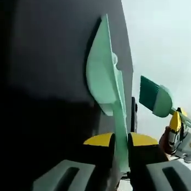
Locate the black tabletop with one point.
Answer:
[52, 32]

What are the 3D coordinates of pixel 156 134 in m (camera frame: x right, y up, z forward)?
(1.068, -0.749, 1.845)

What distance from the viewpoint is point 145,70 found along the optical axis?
844 millimetres

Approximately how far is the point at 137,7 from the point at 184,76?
73.9 cm

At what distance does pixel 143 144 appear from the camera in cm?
8.8

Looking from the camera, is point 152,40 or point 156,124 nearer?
point 152,40

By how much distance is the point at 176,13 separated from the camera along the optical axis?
1.154ft

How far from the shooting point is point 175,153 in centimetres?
26.3

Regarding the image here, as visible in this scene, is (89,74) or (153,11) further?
(153,11)

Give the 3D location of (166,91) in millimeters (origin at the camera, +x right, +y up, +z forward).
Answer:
(165, 5, 236)

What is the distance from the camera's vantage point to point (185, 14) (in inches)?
13.18

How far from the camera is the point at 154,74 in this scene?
0.852 metres

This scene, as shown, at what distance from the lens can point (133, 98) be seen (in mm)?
1282

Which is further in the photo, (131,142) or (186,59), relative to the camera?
(186,59)

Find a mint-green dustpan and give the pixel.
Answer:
(102, 73)

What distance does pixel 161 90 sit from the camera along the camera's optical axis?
0.828 feet

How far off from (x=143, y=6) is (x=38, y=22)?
0.555m

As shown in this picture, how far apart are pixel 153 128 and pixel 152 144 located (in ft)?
7.082
